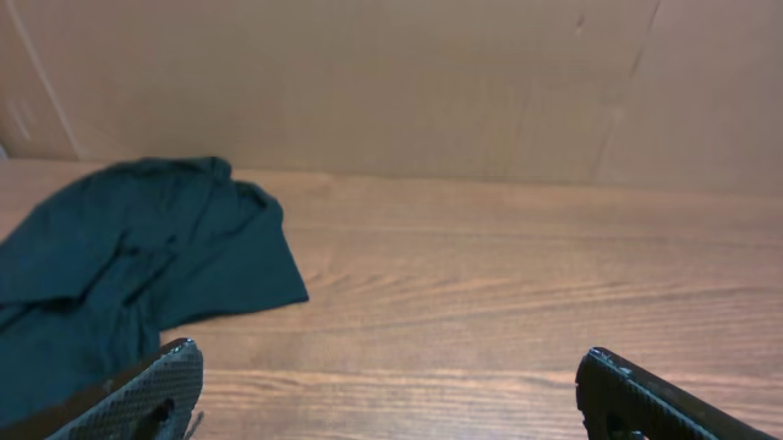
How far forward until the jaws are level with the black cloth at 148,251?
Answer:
Still 26.6 centimetres.
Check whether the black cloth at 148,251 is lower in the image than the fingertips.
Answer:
No.
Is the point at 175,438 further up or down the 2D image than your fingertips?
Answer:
The point at 175,438 is further down in the 2D image.
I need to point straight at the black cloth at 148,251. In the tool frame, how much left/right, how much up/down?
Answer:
Go 24.2 centimetres left and 12.6 centimetres down.
